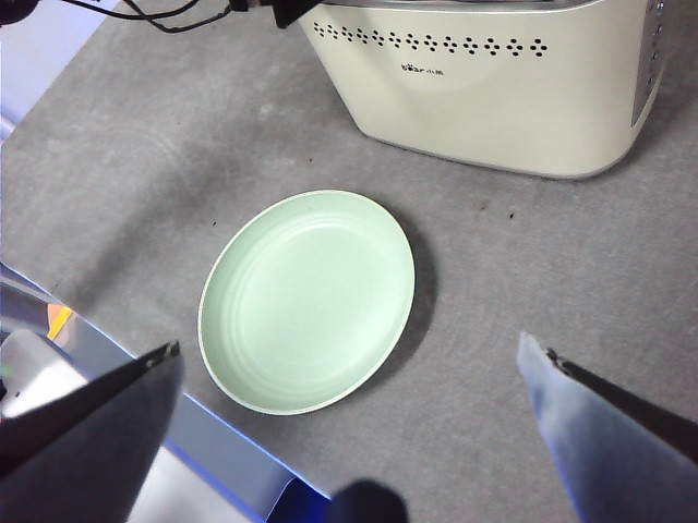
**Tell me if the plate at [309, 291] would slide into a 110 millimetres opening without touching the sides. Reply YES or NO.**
NO

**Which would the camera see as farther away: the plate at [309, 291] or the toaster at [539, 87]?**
The plate

